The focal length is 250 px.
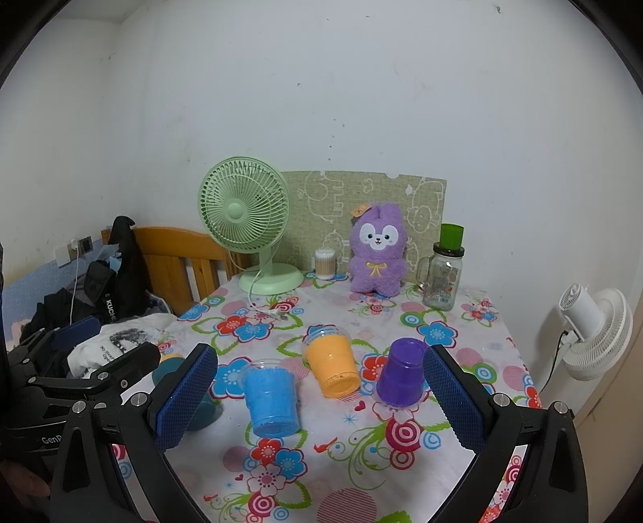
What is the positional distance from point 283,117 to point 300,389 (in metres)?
0.65

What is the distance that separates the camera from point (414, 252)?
625mm

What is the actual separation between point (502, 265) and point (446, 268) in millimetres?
259

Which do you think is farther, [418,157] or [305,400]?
[418,157]

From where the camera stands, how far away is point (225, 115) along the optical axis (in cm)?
60.3

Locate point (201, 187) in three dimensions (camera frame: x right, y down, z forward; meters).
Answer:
(-0.263, -0.196, 0.483)

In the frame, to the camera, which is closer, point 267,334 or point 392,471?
point 392,471

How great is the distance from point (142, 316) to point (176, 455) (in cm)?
85.2

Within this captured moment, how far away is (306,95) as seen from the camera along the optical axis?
1.753 feet

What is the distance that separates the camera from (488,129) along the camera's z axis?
437 mm

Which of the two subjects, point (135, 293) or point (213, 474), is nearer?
point (213, 474)

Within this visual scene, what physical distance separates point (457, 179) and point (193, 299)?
1012 mm

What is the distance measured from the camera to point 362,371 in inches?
14.02

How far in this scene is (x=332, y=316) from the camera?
1.665 ft

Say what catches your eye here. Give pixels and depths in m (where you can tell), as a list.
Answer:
- fuzzy purple plush rabbit (376, 253): 0.553 m
- table (461, 321): 0.462 m
- orange cup (333, 366): 0.304 m
- blue cup (271, 398): 0.248 m
- purple cup (401, 371): 0.272 m
- glass mug jar (440, 281)

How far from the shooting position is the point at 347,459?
221mm

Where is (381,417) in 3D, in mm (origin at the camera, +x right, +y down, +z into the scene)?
(80, 183, 273)

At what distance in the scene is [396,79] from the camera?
0.46 m
